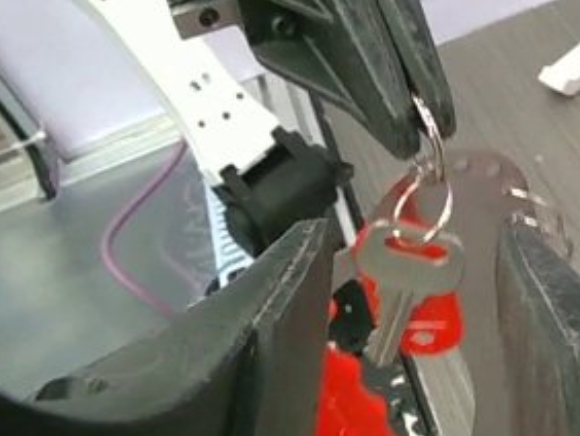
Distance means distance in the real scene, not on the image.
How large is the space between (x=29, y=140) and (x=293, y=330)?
0.85m

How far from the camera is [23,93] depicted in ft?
2.92

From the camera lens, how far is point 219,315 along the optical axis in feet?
0.33

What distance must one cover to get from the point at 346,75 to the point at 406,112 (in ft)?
0.09

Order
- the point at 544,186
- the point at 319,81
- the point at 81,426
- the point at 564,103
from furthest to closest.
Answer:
the point at 564,103
the point at 544,186
the point at 319,81
the point at 81,426

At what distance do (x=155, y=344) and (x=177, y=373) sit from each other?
0.040 ft

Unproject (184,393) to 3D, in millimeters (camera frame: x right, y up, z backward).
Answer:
(-9, -15, -73)

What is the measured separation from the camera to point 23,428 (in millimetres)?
46

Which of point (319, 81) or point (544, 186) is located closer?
point (319, 81)

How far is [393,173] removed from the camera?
2.479 ft

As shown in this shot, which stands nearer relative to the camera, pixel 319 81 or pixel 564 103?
pixel 319 81

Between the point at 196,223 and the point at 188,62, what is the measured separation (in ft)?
0.83

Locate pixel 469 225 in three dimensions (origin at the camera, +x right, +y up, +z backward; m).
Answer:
(0.041, -0.002, -0.180)

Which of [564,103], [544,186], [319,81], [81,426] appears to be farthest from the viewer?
[564,103]

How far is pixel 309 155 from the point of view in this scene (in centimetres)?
60.2

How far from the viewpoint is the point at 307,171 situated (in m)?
0.60

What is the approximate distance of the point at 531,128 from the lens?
28.74 inches

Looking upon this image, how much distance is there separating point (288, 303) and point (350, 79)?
98 millimetres

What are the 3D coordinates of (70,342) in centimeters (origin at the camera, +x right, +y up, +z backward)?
(-18.8, -10.7, -76.0)

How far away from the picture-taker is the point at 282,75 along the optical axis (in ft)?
0.71

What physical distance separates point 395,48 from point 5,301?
28.51 inches

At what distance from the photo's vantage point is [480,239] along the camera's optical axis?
181 millimetres
